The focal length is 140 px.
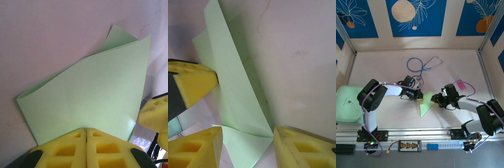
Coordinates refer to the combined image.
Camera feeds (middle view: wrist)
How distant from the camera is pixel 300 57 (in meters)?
0.073

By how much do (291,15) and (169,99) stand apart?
4.90 inches

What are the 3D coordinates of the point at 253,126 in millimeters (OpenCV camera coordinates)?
(1, 40, 128)

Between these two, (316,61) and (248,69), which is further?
(248,69)

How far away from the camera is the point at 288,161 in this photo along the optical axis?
2.54 inches

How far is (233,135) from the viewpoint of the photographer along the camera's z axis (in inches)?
6.32

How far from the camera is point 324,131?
78mm

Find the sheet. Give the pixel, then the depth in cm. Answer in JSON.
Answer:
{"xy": [240, 101], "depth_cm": 13.0}

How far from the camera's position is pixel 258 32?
0.284ft

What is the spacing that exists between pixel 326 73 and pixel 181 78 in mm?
113

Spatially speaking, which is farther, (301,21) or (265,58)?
(265,58)

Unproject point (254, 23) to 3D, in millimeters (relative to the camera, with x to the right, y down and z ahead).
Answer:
(2, -38, 86)

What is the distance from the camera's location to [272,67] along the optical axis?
8.8 centimetres

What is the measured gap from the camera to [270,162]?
0.432 feet

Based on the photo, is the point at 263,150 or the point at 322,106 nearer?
the point at 322,106

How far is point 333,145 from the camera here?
0.068m

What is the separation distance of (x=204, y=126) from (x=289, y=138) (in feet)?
0.719

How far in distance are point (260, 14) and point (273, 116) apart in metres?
0.070
